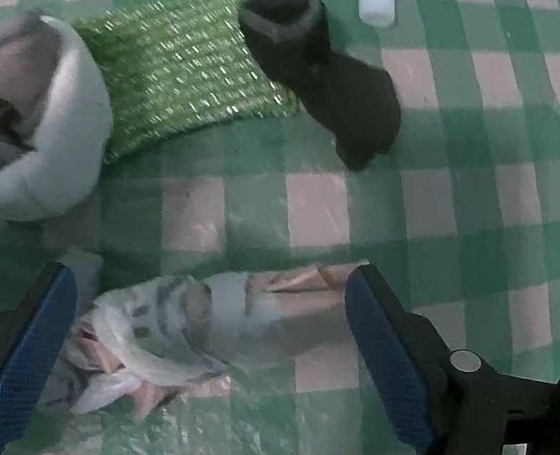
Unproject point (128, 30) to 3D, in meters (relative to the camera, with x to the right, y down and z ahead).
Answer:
(-0.074, -0.097, 0.191)

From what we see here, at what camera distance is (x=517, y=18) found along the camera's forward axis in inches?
9.11

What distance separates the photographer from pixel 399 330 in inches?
3.59

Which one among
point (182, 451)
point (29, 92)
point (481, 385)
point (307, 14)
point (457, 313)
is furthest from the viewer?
point (457, 313)

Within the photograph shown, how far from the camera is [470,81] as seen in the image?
22.7 cm

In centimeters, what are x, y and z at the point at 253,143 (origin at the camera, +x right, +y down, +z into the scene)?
(-1.3, -4.1, 21.0)

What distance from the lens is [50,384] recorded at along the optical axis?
150 mm

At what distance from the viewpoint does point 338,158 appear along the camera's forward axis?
215 millimetres

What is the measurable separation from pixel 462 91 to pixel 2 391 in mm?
246

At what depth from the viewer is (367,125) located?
191 mm

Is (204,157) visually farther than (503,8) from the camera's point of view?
No

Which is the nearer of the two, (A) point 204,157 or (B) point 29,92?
(B) point 29,92

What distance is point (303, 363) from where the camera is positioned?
19.8 cm

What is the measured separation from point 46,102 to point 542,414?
179 mm

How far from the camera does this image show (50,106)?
0.469 feet

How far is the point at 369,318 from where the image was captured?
0.103 metres

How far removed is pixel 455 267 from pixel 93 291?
175 millimetres

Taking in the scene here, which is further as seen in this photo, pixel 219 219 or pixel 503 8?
pixel 503 8

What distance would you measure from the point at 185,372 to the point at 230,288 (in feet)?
0.115

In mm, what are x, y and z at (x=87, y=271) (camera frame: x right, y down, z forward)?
(-81, 21, 175)

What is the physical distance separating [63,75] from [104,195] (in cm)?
6.8

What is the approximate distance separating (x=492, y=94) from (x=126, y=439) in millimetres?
263

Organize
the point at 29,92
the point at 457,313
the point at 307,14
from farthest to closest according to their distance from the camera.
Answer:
the point at 457,313, the point at 307,14, the point at 29,92
